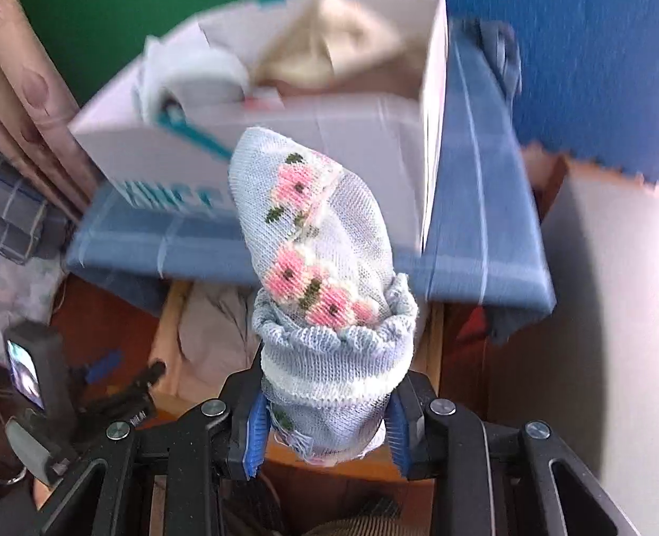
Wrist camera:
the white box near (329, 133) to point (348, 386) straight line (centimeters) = 11.5
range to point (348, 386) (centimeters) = 8.1
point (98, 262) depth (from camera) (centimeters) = 26.8
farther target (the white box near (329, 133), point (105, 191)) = point (105, 191)
